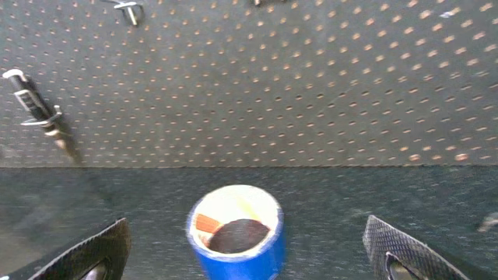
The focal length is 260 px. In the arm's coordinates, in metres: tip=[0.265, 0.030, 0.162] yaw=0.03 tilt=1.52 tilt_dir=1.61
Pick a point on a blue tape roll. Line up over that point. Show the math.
Blue tape roll: at (258, 265)
Going straight down, the gripper lands: below the image
Gap right in the image ≈ -0.009 m
Gap up in the image ≈ 0.060 m
Image right, in the arm's axes = (cos(yaw), sin(yaw)) = (cos(0.03), sin(0.03)) = (1.000, 0.030)
Image up, in the arm's axes = (-sin(yaw), cos(yaw)) = (-0.030, 1.000)
Move = gap right * image right + gap up * image up = -0.009 * (1.000, 0.030) + 0.060 * (-0.030, 1.000) = (-0.011, 0.060) m
Target = tip + move = (0.265, 0.030) + (-0.011, 0.060) = (0.254, 0.090) m
Distance to move = sqrt((-0.011)^2 + 0.060^2) = 0.061 m
Lined up before moving (within 0.02 m)? 0.061 >= 0.02, so no
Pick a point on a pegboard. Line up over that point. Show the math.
Pegboard: at (324, 82)
Going straight down, the gripper lands: below the image
Gap right in the image ≈ 0.083 m
Gap up in the image ≈ 0.225 m
Image right, in the arm's axes = (cos(yaw), sin(yaw)) = (cos(0.03), sin(0.03)) = (1.000, 0.030)
Image up, in the arm's axes = (-sin(yaw), cos(yaw)) = (-0.030, 1.000)
Move = gap right * image right + gap up * image up = 0.083 * (1.000, 0.030) + 0.225 * (-0.030, 1.000) = (0.076, 0.227) m
Target = tip + move = (0.265, 0.030) + (0.076, 0.227) = (0.341, 0.257) m
Distance to move = sqrt(0.076^2 + 0.227^2) = 0.239 m
Lined up before moving (within 0.02 m)? 0.239 >= 0.02, so no
